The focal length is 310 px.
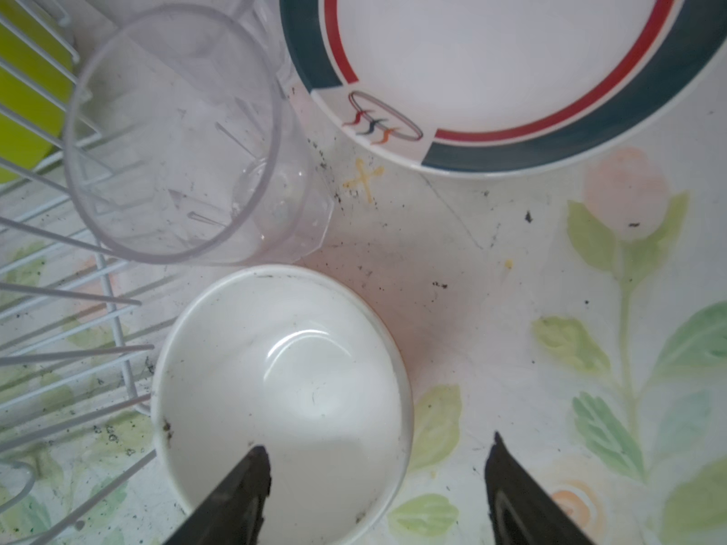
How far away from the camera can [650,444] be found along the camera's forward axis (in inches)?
5.73

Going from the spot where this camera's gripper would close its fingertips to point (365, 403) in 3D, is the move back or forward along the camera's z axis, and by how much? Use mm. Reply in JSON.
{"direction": "forward", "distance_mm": 83}

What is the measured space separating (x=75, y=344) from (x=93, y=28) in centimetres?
21.0

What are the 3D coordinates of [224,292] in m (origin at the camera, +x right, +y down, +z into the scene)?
(-0.061, 0.009, 0.138)

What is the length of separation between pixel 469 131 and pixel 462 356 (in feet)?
0.357

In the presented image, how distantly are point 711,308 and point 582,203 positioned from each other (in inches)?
3.08

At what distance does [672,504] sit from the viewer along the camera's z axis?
0.141m

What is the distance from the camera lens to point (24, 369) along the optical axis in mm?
227

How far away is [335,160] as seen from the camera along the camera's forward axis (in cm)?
19.2

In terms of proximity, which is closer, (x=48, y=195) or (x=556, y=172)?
(x=556, y=172)

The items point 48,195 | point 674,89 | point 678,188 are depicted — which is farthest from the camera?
point 48,195

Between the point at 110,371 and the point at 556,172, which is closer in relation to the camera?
the point at 556,172

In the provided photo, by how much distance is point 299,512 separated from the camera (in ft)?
0.457

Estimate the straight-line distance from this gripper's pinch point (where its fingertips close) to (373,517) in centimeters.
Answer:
4.6

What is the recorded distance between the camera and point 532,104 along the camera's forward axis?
0.142 metres

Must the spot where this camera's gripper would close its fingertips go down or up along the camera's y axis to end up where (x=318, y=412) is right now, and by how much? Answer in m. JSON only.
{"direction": "down", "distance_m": 0.022}

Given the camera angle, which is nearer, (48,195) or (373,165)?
(373,165)

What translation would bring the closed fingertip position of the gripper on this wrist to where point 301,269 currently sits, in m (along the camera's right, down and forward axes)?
(-0.029, -0.056, 0.039)

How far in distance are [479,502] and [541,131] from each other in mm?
178

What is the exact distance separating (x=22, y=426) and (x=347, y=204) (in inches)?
10.82

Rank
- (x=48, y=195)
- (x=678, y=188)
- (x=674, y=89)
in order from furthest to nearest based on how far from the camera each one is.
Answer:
1. (x=48, y=195)
2. (x=678, y=188)
3. (x=674, y=89)

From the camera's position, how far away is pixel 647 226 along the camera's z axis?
0.155m

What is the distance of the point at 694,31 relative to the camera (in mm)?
119

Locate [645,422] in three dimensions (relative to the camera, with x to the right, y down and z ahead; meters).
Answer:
(0.145, 0.072, 0.147)

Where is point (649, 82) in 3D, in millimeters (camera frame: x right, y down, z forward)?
(114, -70, 121)

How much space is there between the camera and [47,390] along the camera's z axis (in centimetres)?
22.1

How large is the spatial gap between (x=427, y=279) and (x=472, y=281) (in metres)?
0.025
